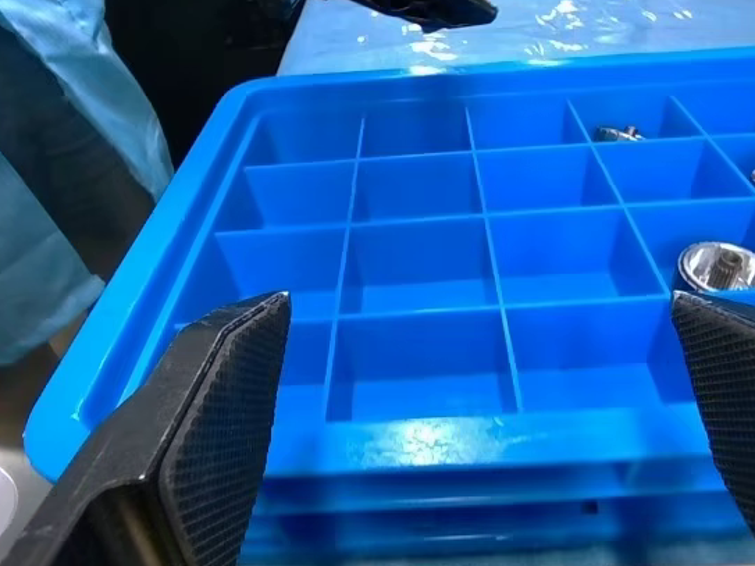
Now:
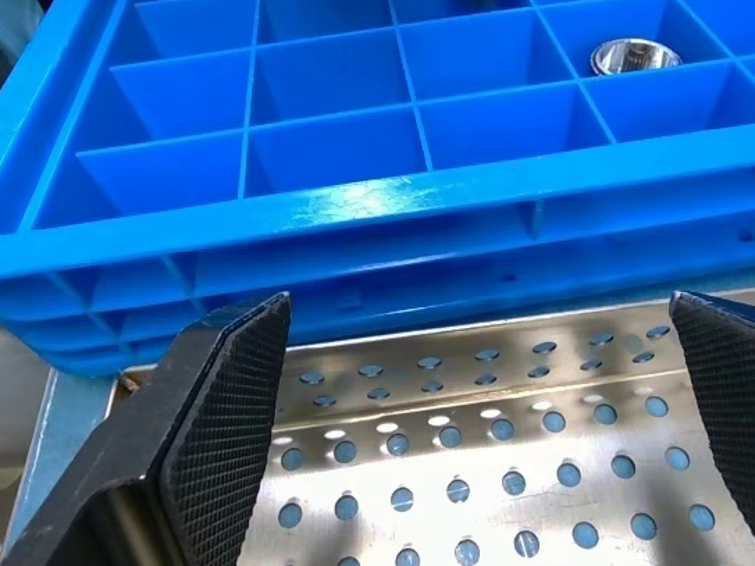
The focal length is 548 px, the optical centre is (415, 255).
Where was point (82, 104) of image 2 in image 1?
[189, 274]
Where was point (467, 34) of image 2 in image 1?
[554, 227]
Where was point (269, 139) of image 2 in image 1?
[356, 329]
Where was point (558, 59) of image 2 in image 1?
[647, 266]
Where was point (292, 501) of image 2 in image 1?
out of view
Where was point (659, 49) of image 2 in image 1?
[751, 259]
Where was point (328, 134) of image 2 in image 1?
[414, 328]
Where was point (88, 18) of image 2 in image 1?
[205, 186]
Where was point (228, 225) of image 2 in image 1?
[319, 455]
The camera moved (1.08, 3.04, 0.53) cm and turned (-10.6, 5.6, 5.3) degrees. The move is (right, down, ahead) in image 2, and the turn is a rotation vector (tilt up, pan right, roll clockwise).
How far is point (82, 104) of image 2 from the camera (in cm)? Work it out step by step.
Same point in image 1: (189, 274)
Lens distortion: small
With the camera's turn undone = (189, 274) rotated by (10.6, -5.6, -5.3) degrees = (120, 195)
Shift in y = 195 − 104 = 91 px
Pixels from centre = 195 − 255 = -60 px
Depth = (focal length × move down − pixels from centre × move ahead) ÷ shift = (548 × 3.04 − (-60) × 0.53) ÷ 91 = (1665.92 − (-31.8)) ÷ 91 = 1697.72 ÷ 91 = 18.7 cm
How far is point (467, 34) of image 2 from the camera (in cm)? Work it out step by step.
Same point in image 1: (554, 227)
Lens distortion: small
With the camera's turn undone = (554, 227) rotated by (10.6, -5.6, -5.3) degrees = (493, 114)
Shift in y = 114 − 34 = 80 px
Pixels from centre = 114 − 255 = -141 px
Depth = (focal length × move down − pixels from centre × move ahead) ÷ shift = (548 × 3.04 − (-141) × 0.53) ÷ 80 = (1665.92 − (-74.73)) ÷ 80 = 1740.65 ÷ 80 = 21.8 cm
